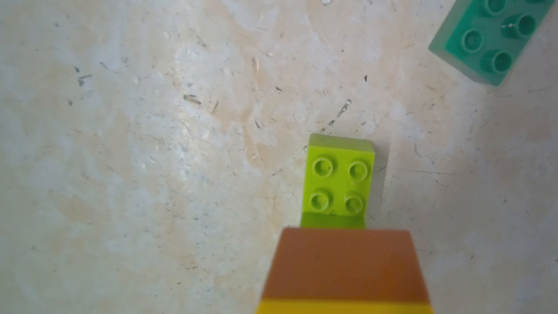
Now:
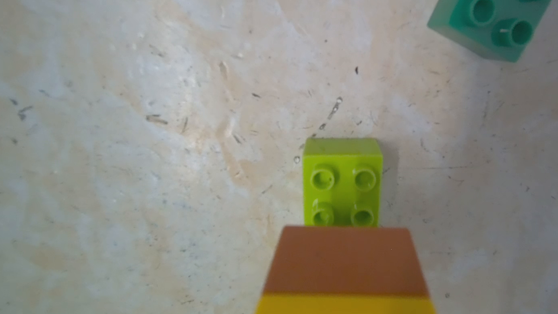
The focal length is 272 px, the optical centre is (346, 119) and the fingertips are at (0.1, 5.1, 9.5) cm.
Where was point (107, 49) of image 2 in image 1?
[161, 36]
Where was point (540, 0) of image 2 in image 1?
[519, 38]
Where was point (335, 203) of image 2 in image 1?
[330, 190]
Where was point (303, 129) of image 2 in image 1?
[315, 123]
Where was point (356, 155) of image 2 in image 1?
[354, 150]
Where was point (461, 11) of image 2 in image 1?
[456, 39]
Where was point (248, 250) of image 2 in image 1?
[253, 226]
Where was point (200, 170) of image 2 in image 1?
[222, 148]
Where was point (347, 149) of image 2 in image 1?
[346, 144]
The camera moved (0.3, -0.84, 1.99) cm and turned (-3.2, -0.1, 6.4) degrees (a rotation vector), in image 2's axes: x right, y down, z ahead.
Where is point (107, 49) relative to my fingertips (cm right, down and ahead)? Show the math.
Match in image 1: (161, 36)
Lens distortion: small
Corrected for the turn = (161, 36) rotated by (3.2, 0.1, -6.4) degrees = (150, 41)
Shift in x = 150 − 107 = 43 px
Pixels from centre = 150 − 346 = -196 px
Depth = (focal length × move right − pixels from centre × move ahead) ÷ shift = (272 × 0.3 − (-196) × 1.99) ÷ 43 = (81.6 − (-390.04)) ÷ 43 = 471.64 ÷ 43 = 11.0 cm
Right of the camera = (x − centre x) × depth ÷ focal length = (107 − 346) × 11.0 ÷ 272 = -9.7 cm
Down from the camera = (y − centre y) × depth ÷ focal length = (49 − 119) × 11.0 ÷ 272 = -2.8 cm
Offset = (right, down, depth) − fingertips = (-9.7, -2.8, 11.0) − (0.1, 5.1, 9.5) = (-9.8, -7.9, 1.5) cm
Between the fingers? no
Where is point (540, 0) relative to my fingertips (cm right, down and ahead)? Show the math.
Match in image 1: (519, 38)
Lens distortion: small
Corrected for the turn = (519, 38) rotated by (3.2, 0.1, -6.4) degrees = (512, 2)
Shift in x = 512 − 540 = -28 px
Pixels from centre = 512 − 346 = 166 px
Depth = (focal length × move right − pixels from centre × move ahead) ÷ shift = (272 × 0.3 − 166 × 1.99) ÷ (-28) = (81.6 − 330.34) ÷ (-28) = -248.74 ÷ (-28) = 8.9 cm
Right of the camera ≈ 6.4 cm
Down from the camera ≈ -3.6 cm
Offset = (right, down, depth) − fingertips = (6.4, -3.6, 8.9) − (0.1, 5.1, 9.5) = (6.3, -8.7, -0.6) cm
Between the fingers? no
